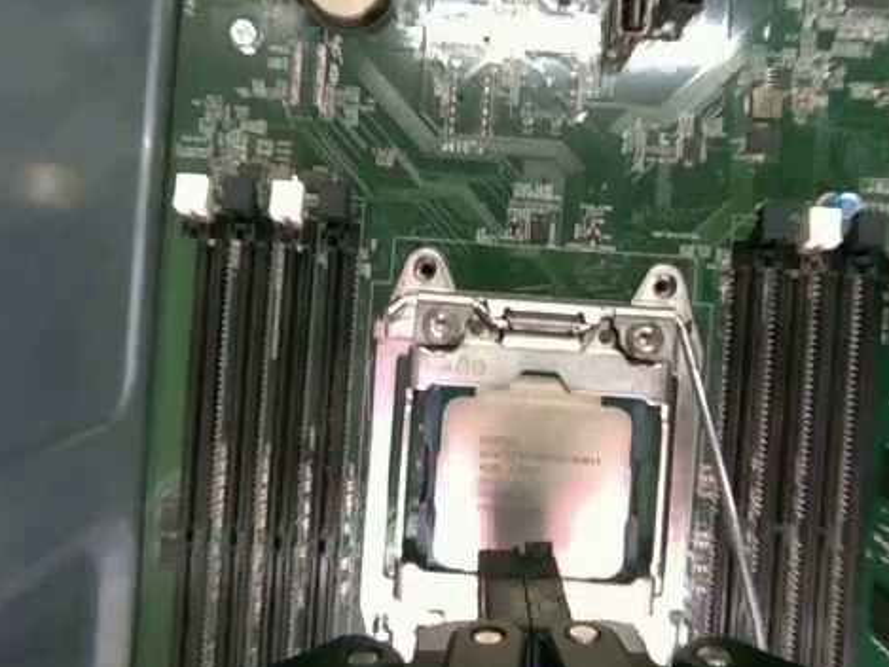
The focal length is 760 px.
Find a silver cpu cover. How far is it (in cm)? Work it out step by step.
Location: (544, 378)
Opposite edges: (369, 450), (695, 466)
Size in pixels = √((695 − 369)² + (466 − 450)²) = 326 px
True size ≈ 7.5 cm
Depth = focal length × true size ÷ size in pixels = 760 × 7.5 ÷ 326 = 17.5 cm
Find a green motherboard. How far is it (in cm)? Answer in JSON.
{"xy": [613, 78], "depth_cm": 17.7}
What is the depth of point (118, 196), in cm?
16.1
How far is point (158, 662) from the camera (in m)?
0.175
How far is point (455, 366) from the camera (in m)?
0.170
